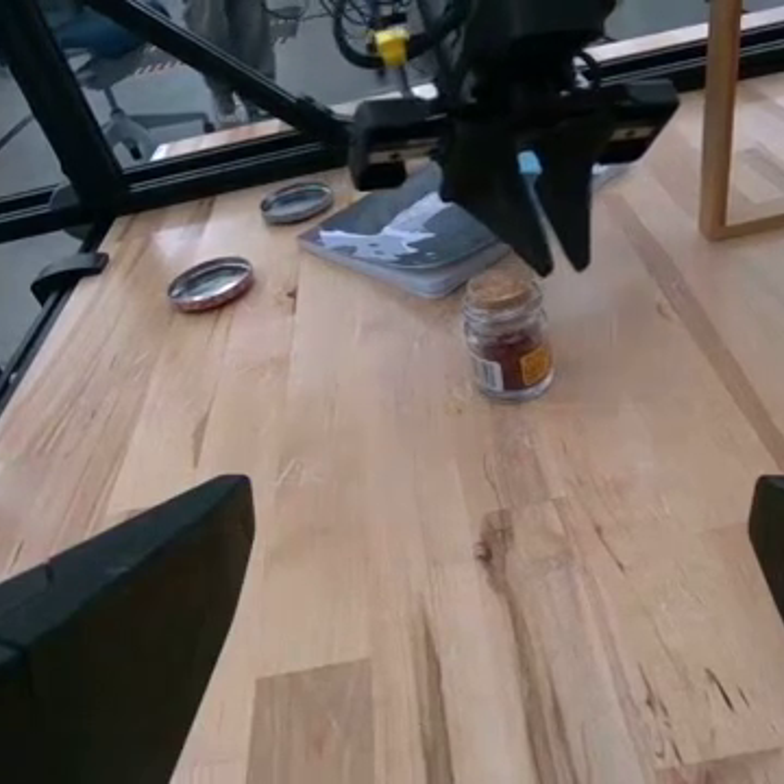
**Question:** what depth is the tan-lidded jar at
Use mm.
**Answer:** 329

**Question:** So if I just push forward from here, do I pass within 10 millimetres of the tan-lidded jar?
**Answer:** no

